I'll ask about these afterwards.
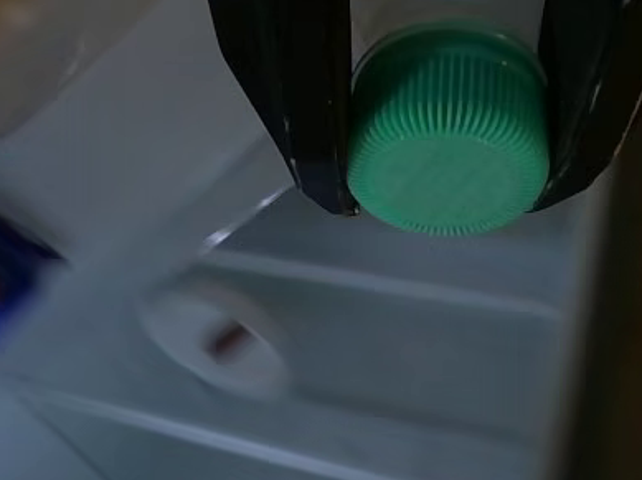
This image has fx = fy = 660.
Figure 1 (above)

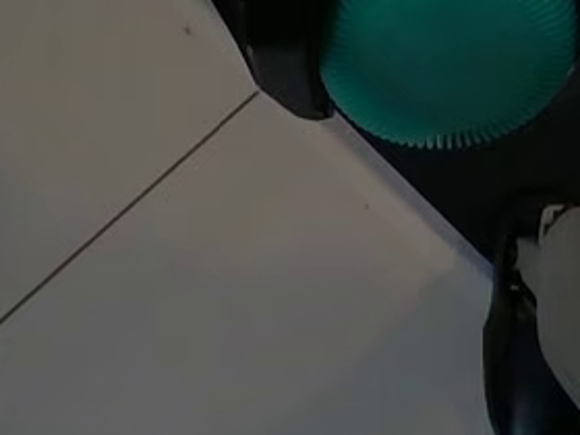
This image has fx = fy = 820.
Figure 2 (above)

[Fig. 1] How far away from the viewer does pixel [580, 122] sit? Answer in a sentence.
The distance between the lens and pixel [580, 122] is 7.9 centimetres.

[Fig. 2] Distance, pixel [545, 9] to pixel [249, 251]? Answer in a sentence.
The real-world distance between pixel [545, 9] and pixel [249, 251] is approximately 52.4 centimetres.

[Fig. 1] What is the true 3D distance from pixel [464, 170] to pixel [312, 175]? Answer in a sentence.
The 3D distance between pixel [464, 170] and pixel [312, 175] comes to 2.1 centimetres.

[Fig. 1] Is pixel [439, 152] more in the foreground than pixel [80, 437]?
yes

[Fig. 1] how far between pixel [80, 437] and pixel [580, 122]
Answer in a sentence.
The Euclidean distance from pixel [80, 437] to pixel [580, 122] measures 52.4 centimetres.

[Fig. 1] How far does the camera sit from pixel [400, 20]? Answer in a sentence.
Pixel [400, 20] lies at roughly 9.7 centimetres from the camera.

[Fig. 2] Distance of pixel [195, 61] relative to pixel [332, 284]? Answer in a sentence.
Measured in 3D, the distance from pixel [332, 284] to pixel [195, 61] is 20.3 centimetres.

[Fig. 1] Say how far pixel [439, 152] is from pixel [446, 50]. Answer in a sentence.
A string stretched from pixel [439, 152] to pixel [446, 50] would measure 1.3 centimetres.

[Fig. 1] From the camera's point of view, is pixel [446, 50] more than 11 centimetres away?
no

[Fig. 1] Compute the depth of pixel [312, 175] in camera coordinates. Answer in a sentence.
Measured from the camera, pixel [312, 175] is 9.1 centimetres away.

